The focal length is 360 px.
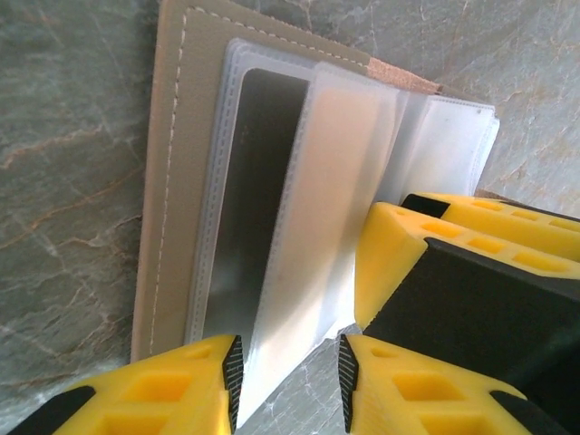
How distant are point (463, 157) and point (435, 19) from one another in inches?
2.55

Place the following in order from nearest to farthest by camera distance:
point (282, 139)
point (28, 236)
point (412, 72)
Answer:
point (28, 236)
point (282, 139)
point (412, 72)

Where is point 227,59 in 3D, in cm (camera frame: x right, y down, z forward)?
(-1.3, -3.5, 7.7)

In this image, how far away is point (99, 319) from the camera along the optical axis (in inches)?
3.31

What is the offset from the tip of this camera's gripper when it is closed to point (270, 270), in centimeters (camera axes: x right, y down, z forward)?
(-0.6, -1.9, 1.3)

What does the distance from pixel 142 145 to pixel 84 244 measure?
0.024m

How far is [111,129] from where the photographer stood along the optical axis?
6.9cm

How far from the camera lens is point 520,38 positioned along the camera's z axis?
15.6 centimetres

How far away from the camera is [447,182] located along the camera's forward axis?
0.158m

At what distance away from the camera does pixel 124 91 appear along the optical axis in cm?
6.8

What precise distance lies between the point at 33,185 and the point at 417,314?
3.55 inches

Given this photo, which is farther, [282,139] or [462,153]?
[462,153]

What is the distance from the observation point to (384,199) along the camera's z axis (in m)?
0.132

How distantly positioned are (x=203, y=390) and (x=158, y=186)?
0.043 m

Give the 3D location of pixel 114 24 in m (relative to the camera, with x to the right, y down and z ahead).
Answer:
(-0.030, -0.034, 0.062)

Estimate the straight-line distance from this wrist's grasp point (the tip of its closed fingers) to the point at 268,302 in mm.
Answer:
21

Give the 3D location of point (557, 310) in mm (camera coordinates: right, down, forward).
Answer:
(53, 18, 69)

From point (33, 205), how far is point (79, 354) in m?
0.040

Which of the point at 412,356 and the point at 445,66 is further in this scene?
the point at 445,66

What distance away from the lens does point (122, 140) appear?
71mm

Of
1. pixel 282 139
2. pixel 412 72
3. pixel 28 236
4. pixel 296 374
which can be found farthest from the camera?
pixel 296 374

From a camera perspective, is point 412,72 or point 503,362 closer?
point 503,362

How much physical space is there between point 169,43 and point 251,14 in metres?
0.020

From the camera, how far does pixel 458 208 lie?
127 millimetres

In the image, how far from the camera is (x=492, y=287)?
0.256 ft

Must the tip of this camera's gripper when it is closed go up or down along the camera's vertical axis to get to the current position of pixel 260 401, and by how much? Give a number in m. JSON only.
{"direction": "down", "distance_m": 0.038}

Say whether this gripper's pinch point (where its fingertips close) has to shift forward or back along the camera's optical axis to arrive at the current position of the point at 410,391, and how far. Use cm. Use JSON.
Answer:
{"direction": "back", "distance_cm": 2.2}
